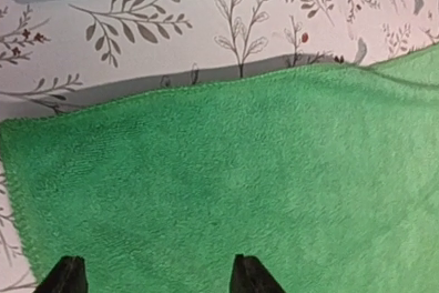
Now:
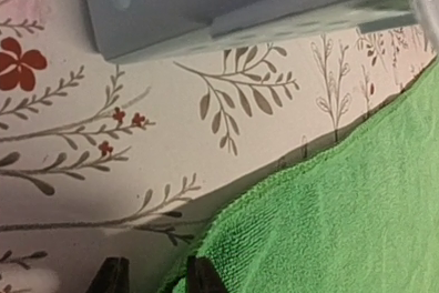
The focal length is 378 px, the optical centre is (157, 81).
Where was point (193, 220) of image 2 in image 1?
[74, 104]
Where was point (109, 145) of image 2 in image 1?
[18, 50]
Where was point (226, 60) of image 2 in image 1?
[114, 3]
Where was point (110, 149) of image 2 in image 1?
[18, 52]
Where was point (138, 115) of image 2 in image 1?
[38, 34]
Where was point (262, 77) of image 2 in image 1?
[148, 16]
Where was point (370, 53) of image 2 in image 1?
[307, 7]
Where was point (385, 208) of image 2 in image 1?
[318, 149]
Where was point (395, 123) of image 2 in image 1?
[339, 73]
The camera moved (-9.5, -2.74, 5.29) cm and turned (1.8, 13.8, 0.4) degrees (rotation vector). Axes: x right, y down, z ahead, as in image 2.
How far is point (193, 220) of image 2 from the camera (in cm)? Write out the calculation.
In image 1: (74, 104)
Lens distortion: too large to triangulate
Depth by eye ≈ 11.6 cm
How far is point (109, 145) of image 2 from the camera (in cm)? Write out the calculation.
In image 1: (18, 50)
Lens distortion: too large to triangulate
Depth by eye ≈ 10.3 cm
